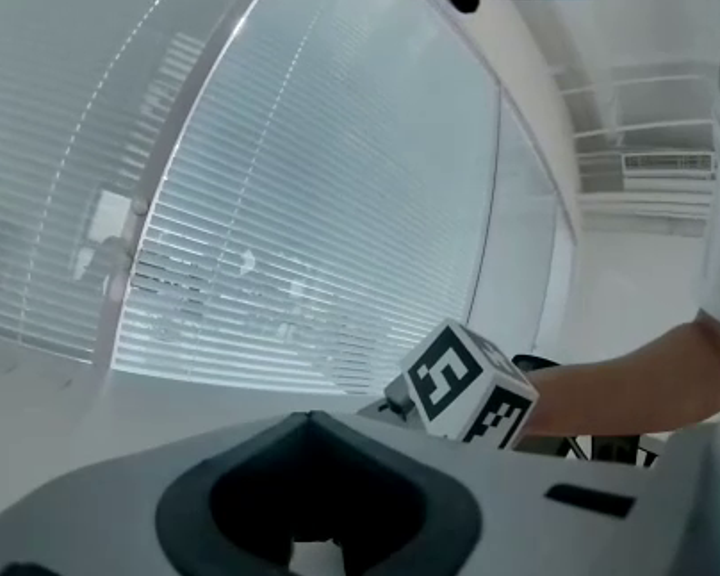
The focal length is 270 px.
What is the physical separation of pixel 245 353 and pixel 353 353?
0.304 m

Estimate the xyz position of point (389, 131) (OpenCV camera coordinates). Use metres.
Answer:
(0.095, -0.450, 0.721)

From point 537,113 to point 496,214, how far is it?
3.901 feet

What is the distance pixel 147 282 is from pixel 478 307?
117.2 centimetres

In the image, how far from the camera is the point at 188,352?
17.59 inches

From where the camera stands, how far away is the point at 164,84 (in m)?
0.352

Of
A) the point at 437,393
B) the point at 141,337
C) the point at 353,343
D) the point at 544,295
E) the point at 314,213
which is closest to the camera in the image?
the point at 437,393

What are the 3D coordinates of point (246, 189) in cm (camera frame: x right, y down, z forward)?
(-22.3, -20.1, 49.2)

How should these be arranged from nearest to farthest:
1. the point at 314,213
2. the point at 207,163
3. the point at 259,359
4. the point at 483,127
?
the point at 207,163
the point at 259,359
the point at 314,213
the point at 483,127

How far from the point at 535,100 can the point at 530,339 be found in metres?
1.684

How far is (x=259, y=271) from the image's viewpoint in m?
0.530

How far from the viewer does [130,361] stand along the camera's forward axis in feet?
1.221

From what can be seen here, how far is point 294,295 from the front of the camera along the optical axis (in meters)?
0.589

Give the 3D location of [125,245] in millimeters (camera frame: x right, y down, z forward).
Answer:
(-398, -78, 354)

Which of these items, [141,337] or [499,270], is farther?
[499,270]

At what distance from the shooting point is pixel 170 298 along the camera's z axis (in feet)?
1.368

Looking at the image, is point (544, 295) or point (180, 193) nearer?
point (180, 193)

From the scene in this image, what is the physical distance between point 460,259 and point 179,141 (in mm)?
953

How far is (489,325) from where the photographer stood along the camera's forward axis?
49.02 inches

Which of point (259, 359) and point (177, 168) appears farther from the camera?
point (259, 359)

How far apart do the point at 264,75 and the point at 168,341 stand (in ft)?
1.966

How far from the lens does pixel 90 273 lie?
0.317 metres

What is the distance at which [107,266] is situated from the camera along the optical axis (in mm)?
337
